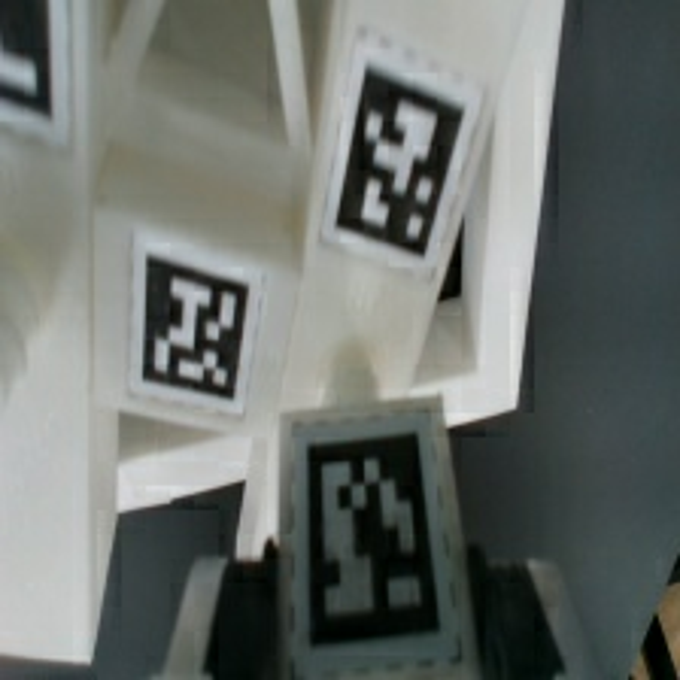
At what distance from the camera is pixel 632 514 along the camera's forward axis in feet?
1.106

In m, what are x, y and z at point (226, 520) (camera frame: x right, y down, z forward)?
(-0.071, 0.063, 0.287)

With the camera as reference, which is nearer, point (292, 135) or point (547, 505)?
point (292, 135)

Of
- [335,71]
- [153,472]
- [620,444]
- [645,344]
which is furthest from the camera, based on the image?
[620,444]

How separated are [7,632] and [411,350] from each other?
0.119m

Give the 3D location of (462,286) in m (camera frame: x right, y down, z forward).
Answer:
(0.057, -0.013, 0.233)

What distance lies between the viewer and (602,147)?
215 mm

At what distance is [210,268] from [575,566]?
1.112 feet

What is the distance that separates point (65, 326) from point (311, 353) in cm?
5.1

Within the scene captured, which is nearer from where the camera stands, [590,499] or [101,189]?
[101,189]

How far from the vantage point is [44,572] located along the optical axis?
12.5 centimetres

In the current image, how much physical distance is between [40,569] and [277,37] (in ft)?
0.323

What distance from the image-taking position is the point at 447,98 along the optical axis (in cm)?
9.2

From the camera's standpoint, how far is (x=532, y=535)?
332 millimetres

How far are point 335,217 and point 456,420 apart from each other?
146 mm

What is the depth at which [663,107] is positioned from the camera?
0.211m

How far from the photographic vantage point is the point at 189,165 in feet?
0.324

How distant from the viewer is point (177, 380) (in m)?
0.109

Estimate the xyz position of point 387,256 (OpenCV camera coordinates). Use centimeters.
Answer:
(0.9, -1.0, 10.4)

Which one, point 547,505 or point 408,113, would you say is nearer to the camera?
point 408,113

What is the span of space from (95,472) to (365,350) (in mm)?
71

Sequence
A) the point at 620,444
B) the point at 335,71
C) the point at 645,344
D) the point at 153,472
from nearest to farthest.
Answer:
the point at 335,71
the point at 153,472
the point at 645,344
the point at 620,444

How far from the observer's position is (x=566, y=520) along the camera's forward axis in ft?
1.082
